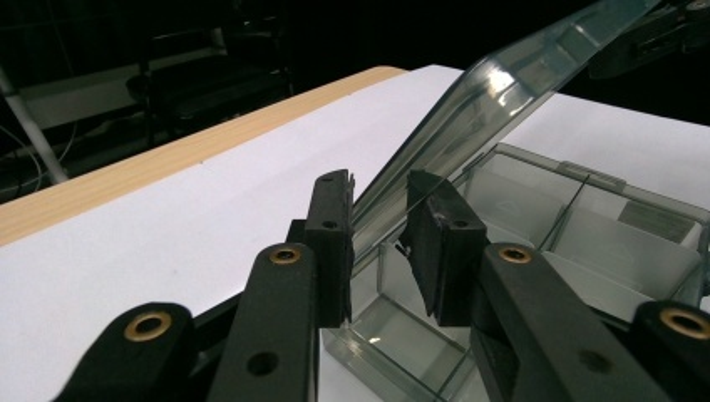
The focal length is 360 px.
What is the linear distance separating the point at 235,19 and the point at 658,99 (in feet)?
3.372

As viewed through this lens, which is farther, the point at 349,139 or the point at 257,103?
the point at 257,103

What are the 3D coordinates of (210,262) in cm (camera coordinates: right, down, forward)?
(-9.5, 4.0, 23.7)

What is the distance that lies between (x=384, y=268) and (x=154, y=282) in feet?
0.469

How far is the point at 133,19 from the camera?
87.1cm

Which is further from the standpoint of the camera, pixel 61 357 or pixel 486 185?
pixel 486 185

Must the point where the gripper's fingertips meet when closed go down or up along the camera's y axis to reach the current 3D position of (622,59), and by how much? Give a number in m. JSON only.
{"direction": "up", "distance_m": 0.084}

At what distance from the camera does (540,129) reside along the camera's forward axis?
38.9 cm

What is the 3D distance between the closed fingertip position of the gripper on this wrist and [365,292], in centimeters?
11.1

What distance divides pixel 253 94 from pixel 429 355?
1.096 meters

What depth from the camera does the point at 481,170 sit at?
242 millimetres

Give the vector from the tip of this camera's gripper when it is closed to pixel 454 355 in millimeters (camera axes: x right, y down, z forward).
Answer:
(41, 71, 69)

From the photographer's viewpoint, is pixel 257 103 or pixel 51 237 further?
pixel 257 103

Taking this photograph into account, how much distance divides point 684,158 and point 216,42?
165.2cm

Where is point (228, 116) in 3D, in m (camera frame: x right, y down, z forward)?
(-0.386, -0.259, 1.109)

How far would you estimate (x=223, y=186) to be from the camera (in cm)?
30.5

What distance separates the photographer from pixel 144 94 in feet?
3.362

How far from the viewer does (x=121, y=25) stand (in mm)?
1416

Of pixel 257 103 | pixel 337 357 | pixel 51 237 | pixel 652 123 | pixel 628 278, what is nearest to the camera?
pixel 337 357

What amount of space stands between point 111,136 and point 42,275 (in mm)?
1876

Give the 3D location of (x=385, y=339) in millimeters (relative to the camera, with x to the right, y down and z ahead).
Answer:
(16, 72, 191)

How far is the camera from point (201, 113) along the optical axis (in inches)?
40.99

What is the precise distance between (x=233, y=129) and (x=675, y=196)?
17.25 inches

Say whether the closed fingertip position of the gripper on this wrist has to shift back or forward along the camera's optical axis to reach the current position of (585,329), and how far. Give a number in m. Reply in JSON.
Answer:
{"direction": "back", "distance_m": 0.064}

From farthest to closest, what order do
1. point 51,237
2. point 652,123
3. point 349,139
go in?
point 652,123 → point 349,139 → point 51,237

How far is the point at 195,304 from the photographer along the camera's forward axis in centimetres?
21.1

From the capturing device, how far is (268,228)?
26.3 cm
